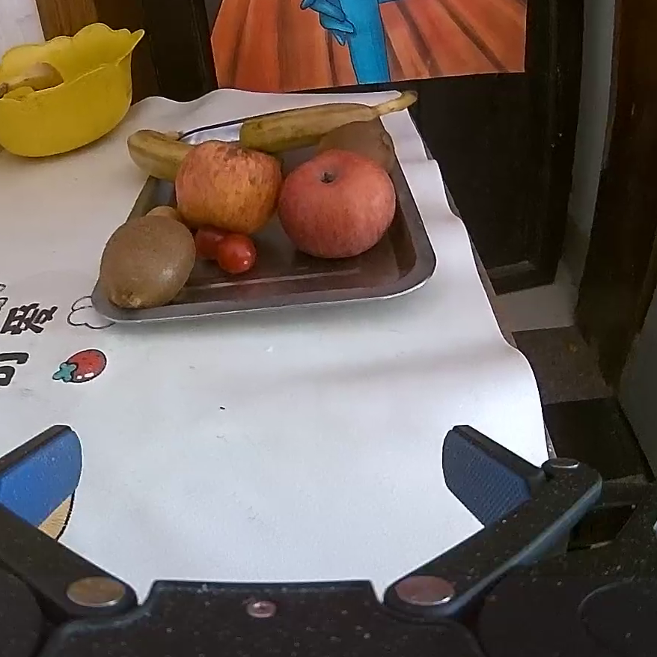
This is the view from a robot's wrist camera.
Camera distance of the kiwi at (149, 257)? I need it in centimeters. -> About 31.5cm from the camera.
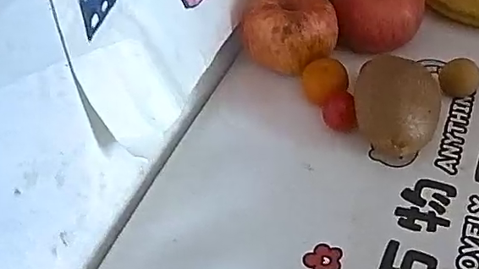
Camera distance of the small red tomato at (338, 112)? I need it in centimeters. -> About 41.2cm from the camera.
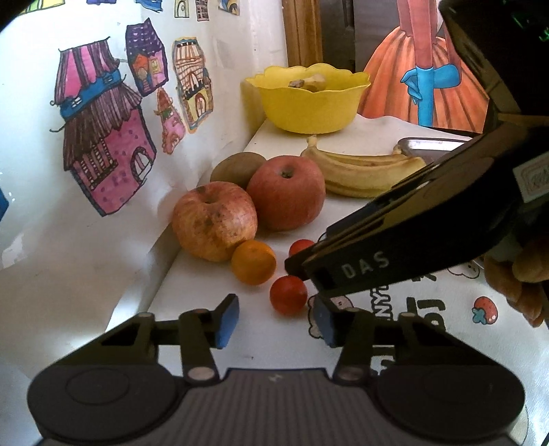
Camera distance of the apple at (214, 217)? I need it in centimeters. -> About 17.3cm from the camera.
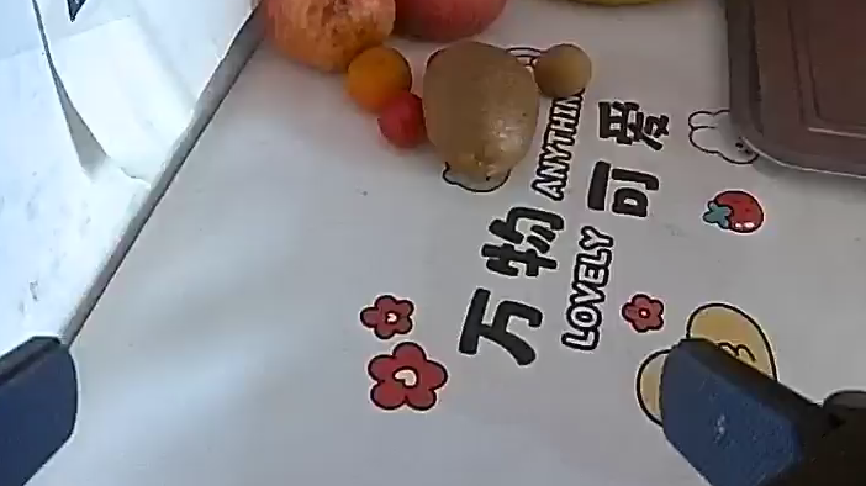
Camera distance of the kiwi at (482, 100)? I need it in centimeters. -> About 41.6cm from the camera.
